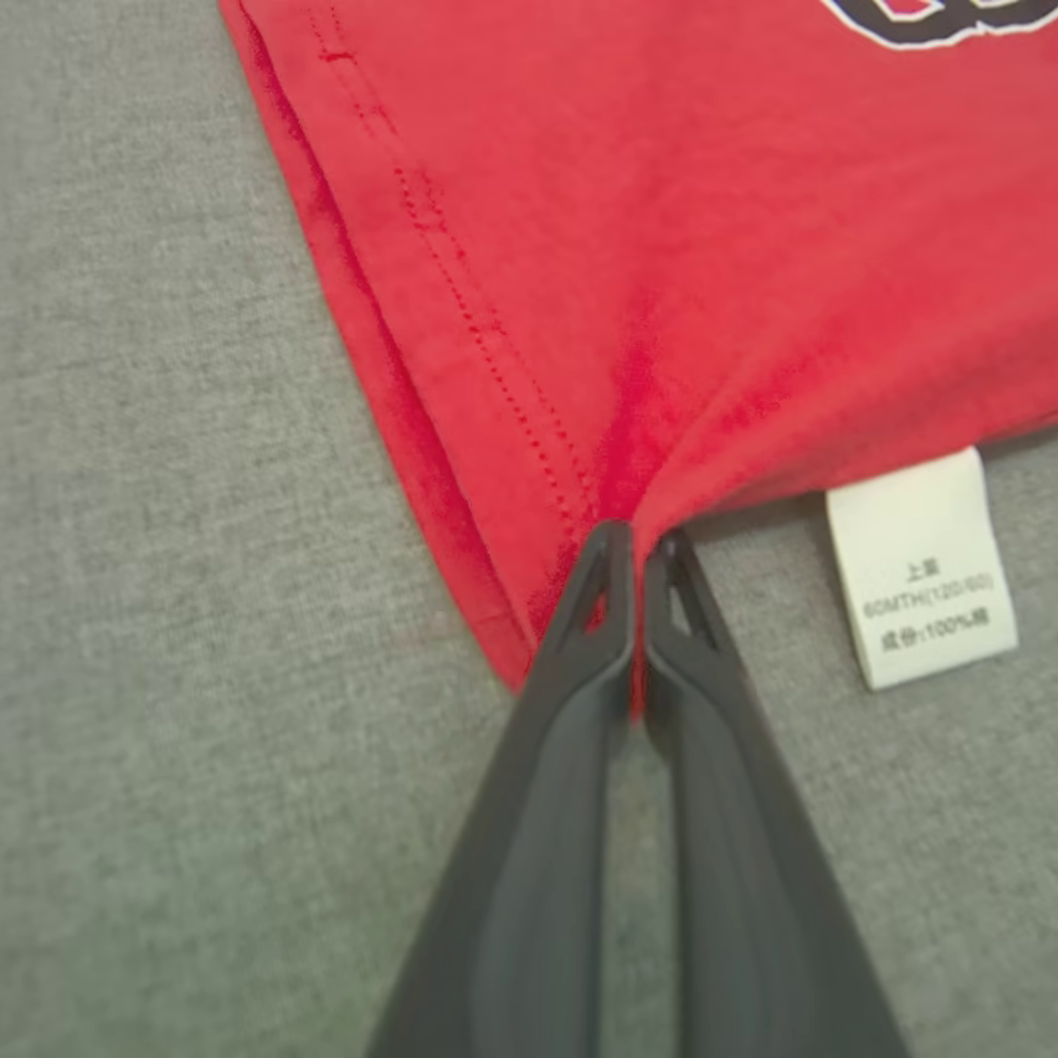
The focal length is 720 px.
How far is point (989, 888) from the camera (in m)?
0.10
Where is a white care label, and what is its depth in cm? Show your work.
Pixel: (920, 588)
Opposite edges: (899, 471), (943, 670)
Apparent size = √((943 − 899)² + (670 − 471)²) = 204 px
True size ≈ 3.1 cm
Depth = focal length × true size ÷ apparent size = 720 × 3.1 ÷ 204 = 10.9 cm
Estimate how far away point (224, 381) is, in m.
0.11
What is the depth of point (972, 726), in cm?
10.8
